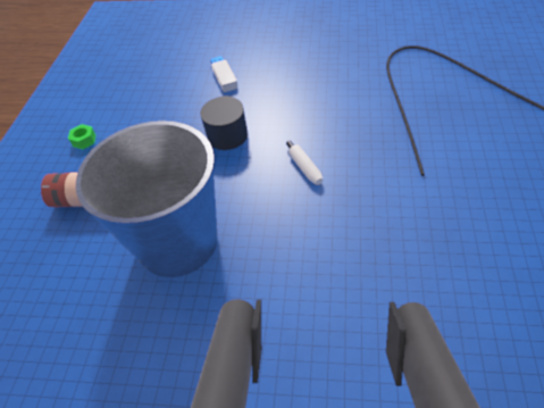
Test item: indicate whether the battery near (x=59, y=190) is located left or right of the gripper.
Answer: Left.
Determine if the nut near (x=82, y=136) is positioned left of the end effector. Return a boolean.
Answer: True
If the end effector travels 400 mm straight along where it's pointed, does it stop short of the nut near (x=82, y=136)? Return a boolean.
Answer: False
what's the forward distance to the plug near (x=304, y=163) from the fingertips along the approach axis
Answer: It's 23.1 cm.
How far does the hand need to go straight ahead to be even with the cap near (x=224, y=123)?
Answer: 24.7 cm along the approach axis.
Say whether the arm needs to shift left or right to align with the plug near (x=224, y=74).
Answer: My answer: left.
